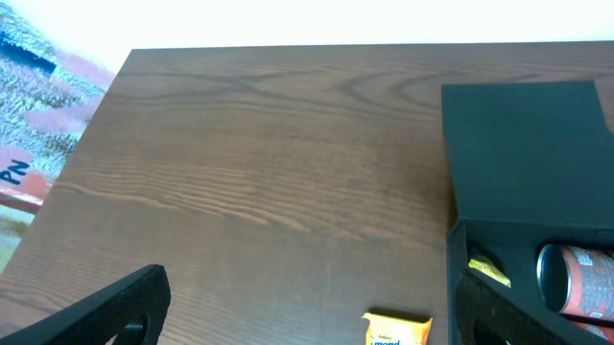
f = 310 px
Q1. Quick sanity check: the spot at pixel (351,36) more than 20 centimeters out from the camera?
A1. Yes

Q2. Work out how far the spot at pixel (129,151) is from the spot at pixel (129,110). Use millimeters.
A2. 104 millimeters

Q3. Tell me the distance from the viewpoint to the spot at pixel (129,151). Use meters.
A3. 0.58 meters

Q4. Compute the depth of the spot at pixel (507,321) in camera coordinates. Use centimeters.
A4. 7 centimeters

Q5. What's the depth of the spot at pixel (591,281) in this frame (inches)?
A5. 11 inches

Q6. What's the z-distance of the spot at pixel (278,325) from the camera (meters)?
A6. 0.39 meters

